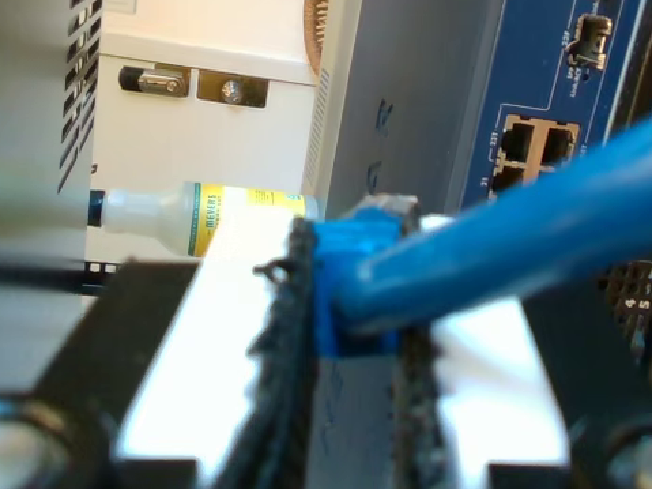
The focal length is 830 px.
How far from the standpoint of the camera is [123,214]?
73.9cm

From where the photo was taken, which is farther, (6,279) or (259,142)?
(259,142)

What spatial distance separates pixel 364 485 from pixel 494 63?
0.629 ft

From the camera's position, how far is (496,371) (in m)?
0.075

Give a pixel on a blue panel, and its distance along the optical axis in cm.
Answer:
(551, 46), 25.0 cm

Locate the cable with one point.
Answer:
(572, 204)

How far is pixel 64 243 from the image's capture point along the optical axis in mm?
530

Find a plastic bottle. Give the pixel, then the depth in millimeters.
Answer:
(199, 215), 737 millimeters

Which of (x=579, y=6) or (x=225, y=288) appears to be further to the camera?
(x=579, y=6)

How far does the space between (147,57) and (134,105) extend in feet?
0.505

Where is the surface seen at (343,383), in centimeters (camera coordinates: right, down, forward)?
(0.9, 6.9, 41.1)

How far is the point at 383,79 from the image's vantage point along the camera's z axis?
0.382 metres

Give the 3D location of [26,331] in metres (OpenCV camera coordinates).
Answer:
(-0.148, 0.043, 0.426)

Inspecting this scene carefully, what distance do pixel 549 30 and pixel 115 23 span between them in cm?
248.1

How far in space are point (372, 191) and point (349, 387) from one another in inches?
3.71

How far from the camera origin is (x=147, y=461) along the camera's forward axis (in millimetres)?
64

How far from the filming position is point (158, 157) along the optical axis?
2674mm

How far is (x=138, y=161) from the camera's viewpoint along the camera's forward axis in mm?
2669

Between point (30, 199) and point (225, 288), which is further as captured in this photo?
point (30, 199)

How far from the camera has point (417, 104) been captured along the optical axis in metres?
0.322
